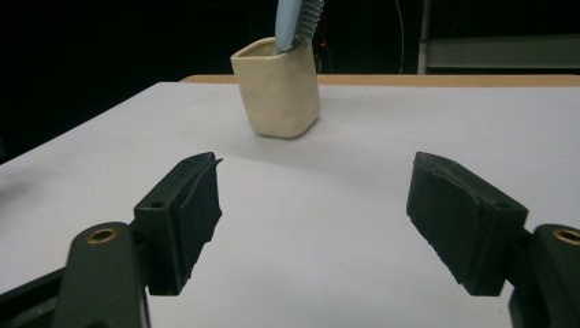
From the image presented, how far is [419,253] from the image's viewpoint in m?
0.215

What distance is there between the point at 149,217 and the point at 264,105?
301mm

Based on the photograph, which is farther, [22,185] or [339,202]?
[22,185]

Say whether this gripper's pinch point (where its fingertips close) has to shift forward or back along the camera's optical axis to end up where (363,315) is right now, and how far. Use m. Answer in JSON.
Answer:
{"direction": "forward", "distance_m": 0.076}

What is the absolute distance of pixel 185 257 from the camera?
7.6 centimetres

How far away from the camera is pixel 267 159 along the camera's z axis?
0.355 meters

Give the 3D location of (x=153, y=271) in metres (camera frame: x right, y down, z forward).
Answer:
(-0.033, 0.026, 0.073)

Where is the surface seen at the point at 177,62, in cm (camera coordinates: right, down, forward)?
(-59.5, -55.0, 157.9)

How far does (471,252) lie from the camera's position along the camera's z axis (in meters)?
0.074

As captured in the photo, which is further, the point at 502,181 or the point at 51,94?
the point at 51,94

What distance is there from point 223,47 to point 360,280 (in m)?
1.609

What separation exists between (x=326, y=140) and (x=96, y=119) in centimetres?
48.1

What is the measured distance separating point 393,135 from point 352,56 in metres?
1.508

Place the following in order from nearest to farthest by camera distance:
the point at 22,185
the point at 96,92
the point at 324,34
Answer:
1. the point at 22,185
2. the point at 96,92
3. the point at 324,34

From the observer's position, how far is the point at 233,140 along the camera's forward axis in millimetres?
408

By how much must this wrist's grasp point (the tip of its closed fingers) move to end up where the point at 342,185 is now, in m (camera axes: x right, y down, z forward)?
(0.044, 0.012, 0.180)

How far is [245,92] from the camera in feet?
1.189

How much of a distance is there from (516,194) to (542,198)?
1.7 centimetres

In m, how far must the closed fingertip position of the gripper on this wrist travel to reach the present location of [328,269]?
0.129

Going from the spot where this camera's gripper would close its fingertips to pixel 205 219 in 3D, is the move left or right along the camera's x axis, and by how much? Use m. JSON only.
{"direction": "left", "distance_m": 0.034}

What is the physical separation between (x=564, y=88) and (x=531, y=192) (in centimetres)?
21.6

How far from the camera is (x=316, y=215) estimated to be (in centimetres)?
26.6

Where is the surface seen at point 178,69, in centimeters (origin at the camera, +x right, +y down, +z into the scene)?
(-59.4, -51.9, 159.7)

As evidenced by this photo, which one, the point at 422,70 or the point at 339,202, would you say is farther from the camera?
the point at 422,70

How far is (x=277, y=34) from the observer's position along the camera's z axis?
0.309m

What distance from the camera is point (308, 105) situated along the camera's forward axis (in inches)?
14.50

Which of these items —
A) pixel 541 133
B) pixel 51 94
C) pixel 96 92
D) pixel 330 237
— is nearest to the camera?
pixel 330 237
